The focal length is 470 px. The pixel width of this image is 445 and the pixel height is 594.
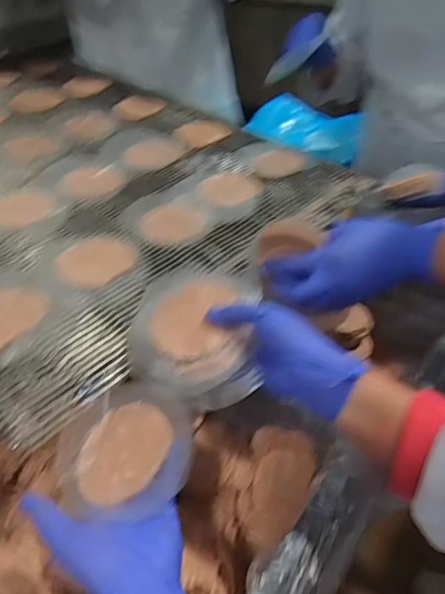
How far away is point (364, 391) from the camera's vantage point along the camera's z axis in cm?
36.6

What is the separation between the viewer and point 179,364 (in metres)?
0.423

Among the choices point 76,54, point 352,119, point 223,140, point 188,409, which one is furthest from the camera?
point 352,119

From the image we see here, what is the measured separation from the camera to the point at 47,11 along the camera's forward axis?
0.976 metres

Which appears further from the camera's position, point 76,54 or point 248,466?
point 76,54

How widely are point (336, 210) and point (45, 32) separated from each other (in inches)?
30.46

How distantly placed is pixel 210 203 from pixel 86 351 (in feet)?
0.943

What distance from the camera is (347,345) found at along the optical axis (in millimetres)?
787

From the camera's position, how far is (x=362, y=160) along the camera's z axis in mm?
1030

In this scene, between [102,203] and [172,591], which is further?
[102,203]

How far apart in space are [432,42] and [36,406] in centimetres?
78.7

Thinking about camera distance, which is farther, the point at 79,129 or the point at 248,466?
the point at 79,129

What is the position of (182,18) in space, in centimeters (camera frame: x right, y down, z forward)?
(-8.4, -58.1, 98.8)

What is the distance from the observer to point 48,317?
47.4cm

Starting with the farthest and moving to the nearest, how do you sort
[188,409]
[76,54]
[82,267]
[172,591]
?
1. [76,54]
2. [82,267]
3. [188,409]
4. [172,591]

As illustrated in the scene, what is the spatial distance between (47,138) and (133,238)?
0.325m

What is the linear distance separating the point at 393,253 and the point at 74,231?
0.387 meters

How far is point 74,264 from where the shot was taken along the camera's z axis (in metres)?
0.530

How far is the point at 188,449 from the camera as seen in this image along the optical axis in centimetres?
38.7

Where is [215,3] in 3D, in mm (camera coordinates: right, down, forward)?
(-16, -626, 1010)

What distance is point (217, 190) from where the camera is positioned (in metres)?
0.677

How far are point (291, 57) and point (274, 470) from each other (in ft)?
1.956

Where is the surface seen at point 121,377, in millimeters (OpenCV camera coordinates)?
(-93, 74, 433)
